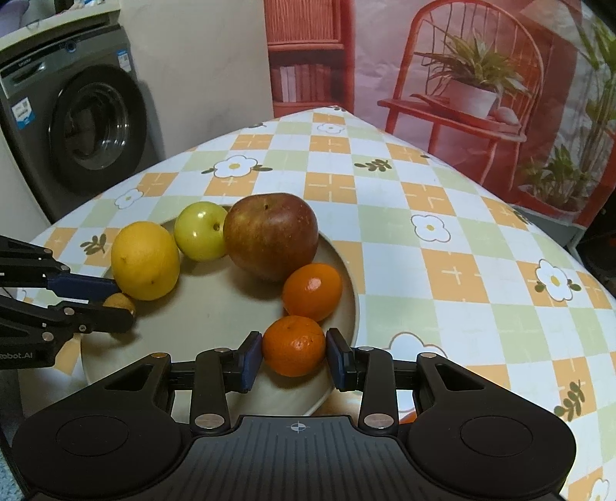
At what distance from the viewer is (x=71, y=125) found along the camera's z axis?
68.0cm

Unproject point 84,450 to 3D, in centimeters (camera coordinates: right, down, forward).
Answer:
(-4.2, 3.6, 3.7)

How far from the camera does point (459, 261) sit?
228 mm

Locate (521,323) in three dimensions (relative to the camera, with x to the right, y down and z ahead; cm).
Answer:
(19.0, 4.5, 18.1)

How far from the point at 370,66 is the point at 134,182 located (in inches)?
23.06

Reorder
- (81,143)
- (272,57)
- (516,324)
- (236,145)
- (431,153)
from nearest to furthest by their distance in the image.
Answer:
(516,324)
(236,145)
(272,57)
(431,153)
(81,143)

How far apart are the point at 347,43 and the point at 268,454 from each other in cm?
74.3

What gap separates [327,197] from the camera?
28.8 cm

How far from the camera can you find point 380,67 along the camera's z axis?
545 millimetres

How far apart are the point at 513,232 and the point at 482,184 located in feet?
1.977

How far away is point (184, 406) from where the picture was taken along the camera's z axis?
141mm

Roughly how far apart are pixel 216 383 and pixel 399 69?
0.747m

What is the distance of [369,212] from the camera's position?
27.1cm

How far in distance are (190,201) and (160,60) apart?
0.997m

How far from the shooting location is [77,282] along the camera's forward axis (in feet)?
0.532

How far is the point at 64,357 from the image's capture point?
0.575ft

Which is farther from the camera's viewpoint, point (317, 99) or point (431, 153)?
point (431, 153)

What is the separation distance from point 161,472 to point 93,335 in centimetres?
18.0

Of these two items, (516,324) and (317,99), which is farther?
(317,99)

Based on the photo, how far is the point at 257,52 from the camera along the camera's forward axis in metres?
0.785

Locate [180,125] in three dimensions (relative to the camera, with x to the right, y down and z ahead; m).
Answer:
(-0.489, -0.615, 1.046)

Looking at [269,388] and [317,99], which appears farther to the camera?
[317,99]

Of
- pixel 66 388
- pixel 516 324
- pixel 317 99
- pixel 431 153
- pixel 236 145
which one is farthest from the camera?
pixel 431 153
